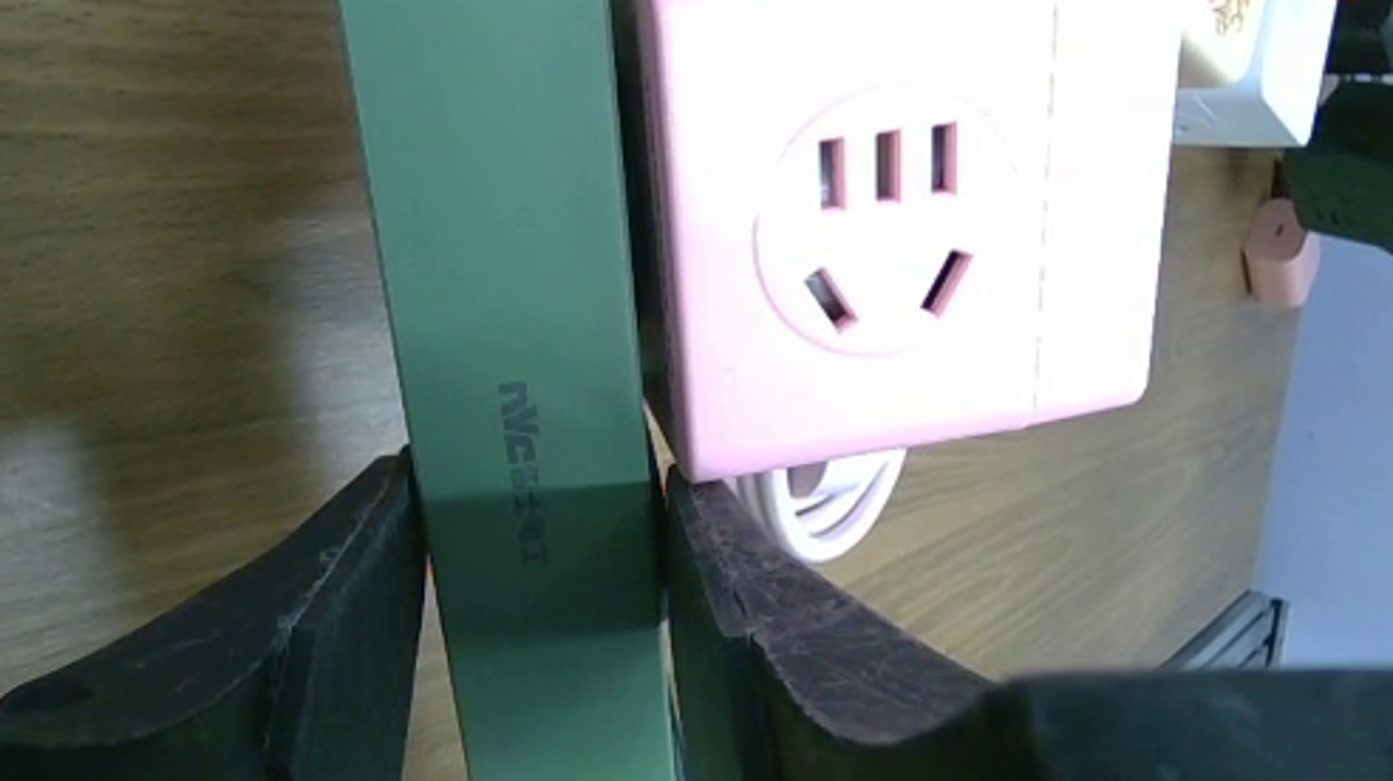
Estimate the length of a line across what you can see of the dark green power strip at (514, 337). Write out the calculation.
True span ≈ 2.7 cm
Endpoints: (398, 356), (636, 319)
Apparent span = √((636 − 398)² + (356 − 319)²) = 241 px
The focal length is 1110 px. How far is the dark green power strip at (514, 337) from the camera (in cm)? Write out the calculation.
Distance = focal length × true span ÷ apparent span = 1110 × 2.7 ÷ 241 = 12.4 cm
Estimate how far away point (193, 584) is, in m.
0.186
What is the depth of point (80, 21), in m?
0.157
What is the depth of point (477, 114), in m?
0.116
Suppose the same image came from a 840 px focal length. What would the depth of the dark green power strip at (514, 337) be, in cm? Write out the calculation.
Distance = focal length × true span ÷ apparent span = 840 × 2.7 ÷ 241 = 9.4 cm
